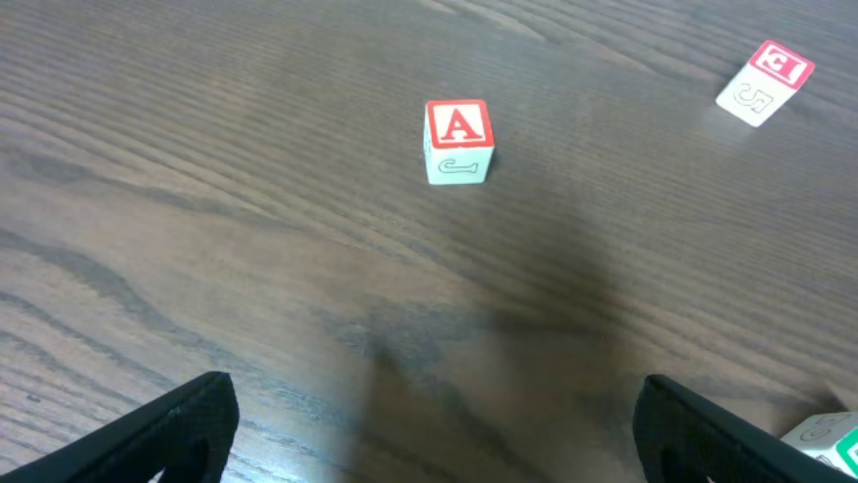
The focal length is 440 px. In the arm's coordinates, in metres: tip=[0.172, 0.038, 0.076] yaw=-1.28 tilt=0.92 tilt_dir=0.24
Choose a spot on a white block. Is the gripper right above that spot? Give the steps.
White block: at (770, 79)
Going straight down, the gripper lands at: (414, 424)
Offset right in the picture ≈ 0.192 m
Offset up in the picture ≈ 0.176 m
Picture right, in the arm's axes = (cos(yaw), sin(yaw)) = (cos(-1.28), sin(-1.28)) = (0.287, -0.958)
Picture up, in the arm's axes = (-sin(yaw), cos(yaw)) = (0.958, 0.287)
Move = offset right × picture right + offset up × picture up = 0.192 × (0.287, -0.958) + 0.176 × (0.958, 0.287) = (0.224, -0.133) m
Target = tip + move = (0.172, 0.038) + (0.224, -0.133) = (0.396, -0.095) m
Distance to move = √(0.224² + (-0.133)²) = 0.261 m
Lined up (within 0.02 m)? 0.261 ≥ 0.02, so no
